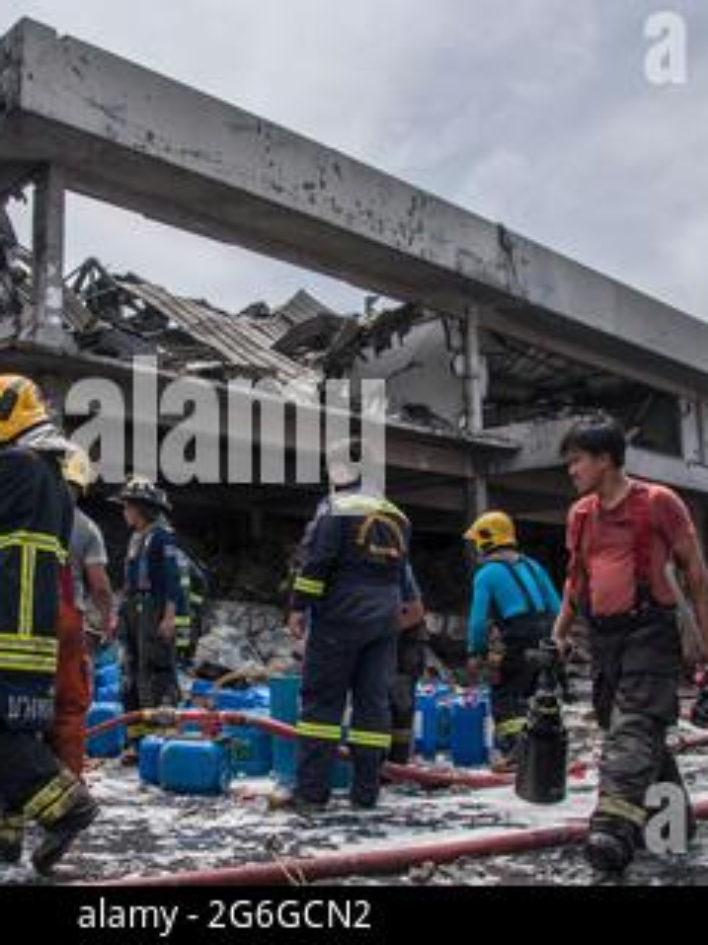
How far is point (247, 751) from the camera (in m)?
5.109
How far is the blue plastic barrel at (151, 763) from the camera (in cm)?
478.1
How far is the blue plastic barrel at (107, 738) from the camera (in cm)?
591.8
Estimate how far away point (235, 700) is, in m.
5.934
